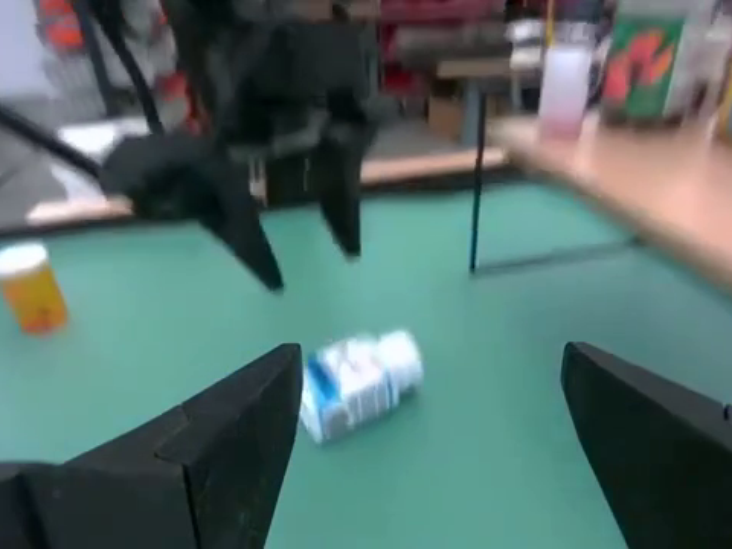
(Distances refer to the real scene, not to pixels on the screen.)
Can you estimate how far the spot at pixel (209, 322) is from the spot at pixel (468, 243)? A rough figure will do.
28 centimeters

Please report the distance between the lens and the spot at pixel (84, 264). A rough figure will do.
55 centimeters

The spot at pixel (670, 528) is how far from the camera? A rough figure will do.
7 centimeters

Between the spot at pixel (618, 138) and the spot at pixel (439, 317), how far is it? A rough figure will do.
20 centimeters

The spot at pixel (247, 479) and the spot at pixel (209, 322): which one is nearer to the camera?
The spot at pixel (247, 479)

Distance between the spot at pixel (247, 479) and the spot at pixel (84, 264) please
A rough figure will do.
55 centimeters

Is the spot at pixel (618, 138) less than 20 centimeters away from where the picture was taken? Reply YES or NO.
NO

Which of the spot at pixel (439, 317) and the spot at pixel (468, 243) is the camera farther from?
The spot at pixel (468, 243)

